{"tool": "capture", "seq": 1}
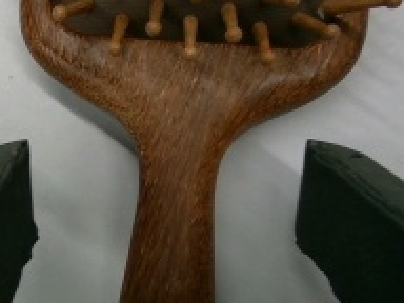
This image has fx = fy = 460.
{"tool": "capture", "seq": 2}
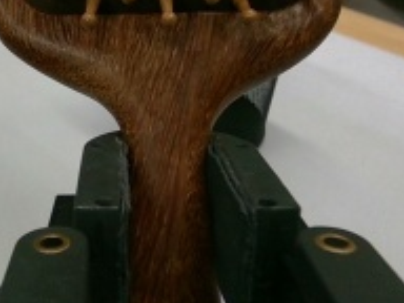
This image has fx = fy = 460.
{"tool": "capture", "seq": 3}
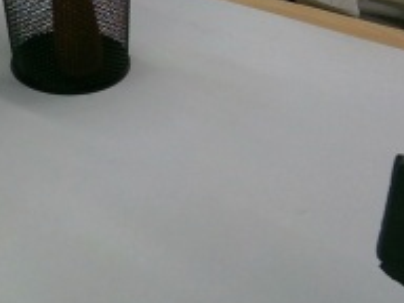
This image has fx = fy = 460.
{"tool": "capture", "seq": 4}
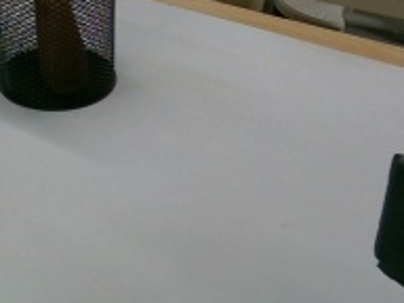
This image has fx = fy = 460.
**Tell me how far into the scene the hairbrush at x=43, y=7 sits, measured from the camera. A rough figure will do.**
0.24 m or so.

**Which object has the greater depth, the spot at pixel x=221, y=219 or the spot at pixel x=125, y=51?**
The spot at pixel x=125, y=51 is the farther one.

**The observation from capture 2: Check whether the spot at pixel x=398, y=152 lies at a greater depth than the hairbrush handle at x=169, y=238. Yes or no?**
Yes.

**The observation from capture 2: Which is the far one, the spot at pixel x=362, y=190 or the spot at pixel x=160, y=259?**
The spot at pixel x=362, y=190 is deeper.

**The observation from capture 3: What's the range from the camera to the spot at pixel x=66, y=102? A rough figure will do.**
Depth: 0.28 m.

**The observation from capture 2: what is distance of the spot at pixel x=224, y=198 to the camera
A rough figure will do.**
Somewhere near 0.08 m.

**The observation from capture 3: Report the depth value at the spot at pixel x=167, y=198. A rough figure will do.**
0.23 m or so.

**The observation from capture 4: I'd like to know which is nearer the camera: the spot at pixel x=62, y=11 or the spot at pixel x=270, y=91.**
The spot at pixel x=62, y=11 is closer.

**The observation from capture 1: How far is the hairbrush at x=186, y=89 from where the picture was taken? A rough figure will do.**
Looks like 0.11 m.

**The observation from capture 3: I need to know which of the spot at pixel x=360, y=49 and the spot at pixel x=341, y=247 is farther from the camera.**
The spot at pixel x=360, y=49 is more distant.

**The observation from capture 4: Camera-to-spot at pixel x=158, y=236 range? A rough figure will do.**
Its depth is about 0.21 m.

